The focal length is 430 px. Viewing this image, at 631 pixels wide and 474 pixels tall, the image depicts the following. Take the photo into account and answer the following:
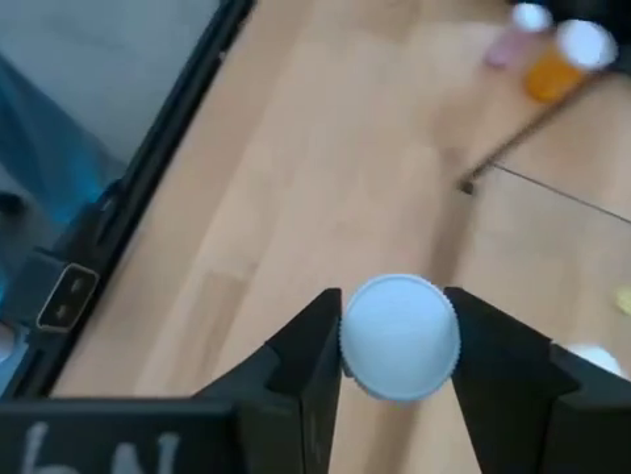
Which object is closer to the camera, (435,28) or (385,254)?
(385,254)

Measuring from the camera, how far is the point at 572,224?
0.331m

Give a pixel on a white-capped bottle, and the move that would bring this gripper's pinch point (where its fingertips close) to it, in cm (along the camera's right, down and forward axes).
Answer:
(401, 335), offset (0.0, 0.3, -1.9)

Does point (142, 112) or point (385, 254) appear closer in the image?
point (385, 254)

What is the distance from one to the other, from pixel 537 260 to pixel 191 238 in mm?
271

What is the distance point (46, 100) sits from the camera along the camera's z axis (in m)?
0.902

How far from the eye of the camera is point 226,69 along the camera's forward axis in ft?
1.243

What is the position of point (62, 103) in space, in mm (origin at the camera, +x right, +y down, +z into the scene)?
(-680, -360, 1186)

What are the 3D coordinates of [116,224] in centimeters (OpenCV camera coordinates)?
(-15.1, -1.0, 33.5)

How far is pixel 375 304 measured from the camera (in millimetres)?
92

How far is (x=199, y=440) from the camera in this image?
37 mm

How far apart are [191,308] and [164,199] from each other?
0.294 feet

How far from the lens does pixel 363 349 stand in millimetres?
89

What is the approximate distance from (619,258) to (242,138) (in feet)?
1.076

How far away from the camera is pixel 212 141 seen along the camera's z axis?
1.187 ft

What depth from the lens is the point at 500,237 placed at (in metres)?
0.321

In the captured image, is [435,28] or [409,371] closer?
[409,371]

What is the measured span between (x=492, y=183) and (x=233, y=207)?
20.9cm
